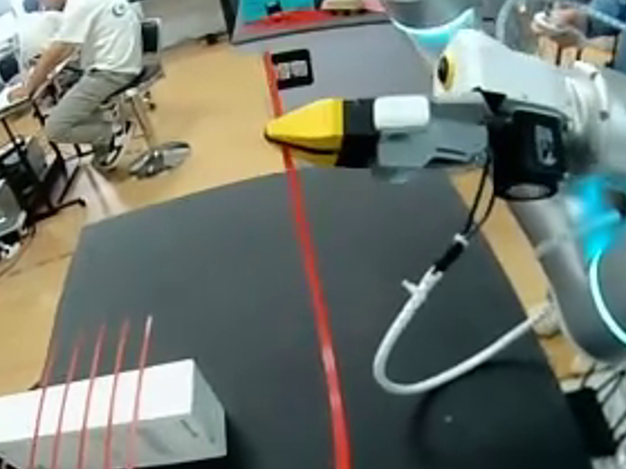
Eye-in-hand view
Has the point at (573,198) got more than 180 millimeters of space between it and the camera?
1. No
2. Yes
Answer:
2.
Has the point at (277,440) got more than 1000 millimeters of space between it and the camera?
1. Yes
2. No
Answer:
2.
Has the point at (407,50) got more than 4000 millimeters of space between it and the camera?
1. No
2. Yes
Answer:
1.
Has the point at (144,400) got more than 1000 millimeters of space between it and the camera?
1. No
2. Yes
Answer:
1.
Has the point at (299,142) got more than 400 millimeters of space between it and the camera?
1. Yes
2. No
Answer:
2.
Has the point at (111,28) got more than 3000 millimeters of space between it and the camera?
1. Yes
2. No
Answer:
2.
